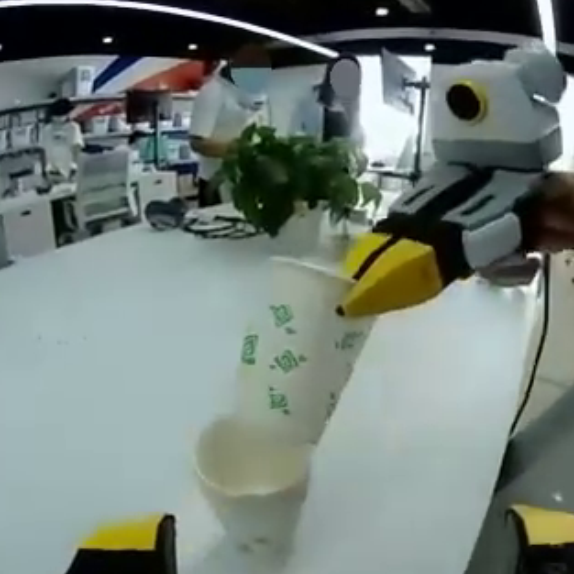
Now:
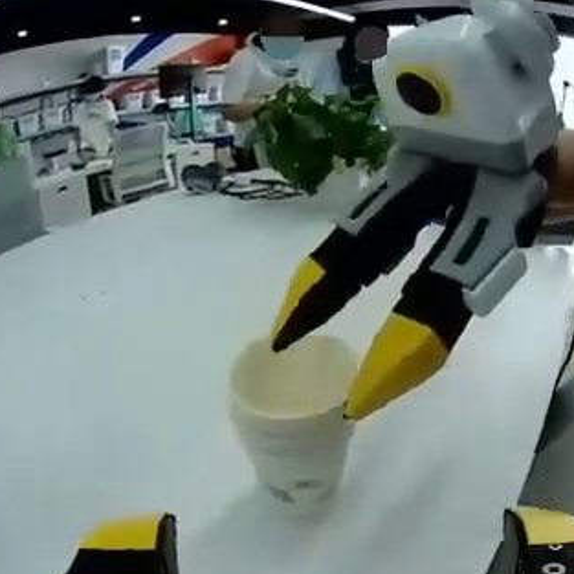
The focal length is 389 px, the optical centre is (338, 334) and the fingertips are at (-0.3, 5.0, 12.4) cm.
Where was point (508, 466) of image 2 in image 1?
[466, 509]
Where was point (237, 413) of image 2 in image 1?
[208, 483]
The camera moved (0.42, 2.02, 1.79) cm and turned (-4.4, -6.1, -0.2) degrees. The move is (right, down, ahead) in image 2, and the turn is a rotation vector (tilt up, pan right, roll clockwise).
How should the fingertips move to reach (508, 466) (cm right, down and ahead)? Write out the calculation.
Match in image 1: (466, 509)
Lens distortion: too large to triangulate
Depth ≈ 28.2 cm
Right of the camera ≈ 13.9 cm
Down from the camera ≈ 10.8 cm
From the fingertips = (right, down, depth) − fingertips = (13.9, 10.8, 28.2) − (-0.3, 5.0, 12.4) = (14.2, 5.8, 15.8) cm
Between the fingers? no
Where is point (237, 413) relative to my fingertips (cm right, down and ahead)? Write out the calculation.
Match in image 1: (208, 483)
Lens distortion: too large to triangulate
Depth ≈ 19.6 cm
Right of the camera ≈ -5.3 cm
Down from the camera ≈ 4.2 cm
From the fingertips = (right, down, depth) − fingertips = (-5.3, 4.2, 19.6) − (-0.3, 5.0, 12.4) = (-5.0, -0.8, 7.2) cm
Between the fingers? no
